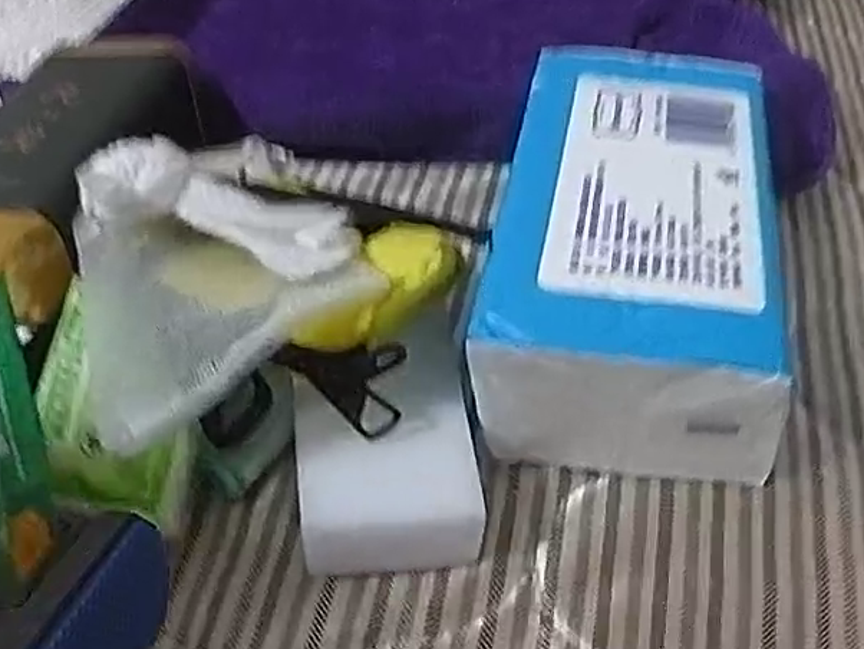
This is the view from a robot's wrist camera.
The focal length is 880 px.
Q: width of the blue tissue pack more than 10 cm?
a. No
b. Yes
A: a.
Q: which way would the blue tissue pack have to go, left or right, to be in the middle of the frame horizontally?
a. left
b. right
A: a.
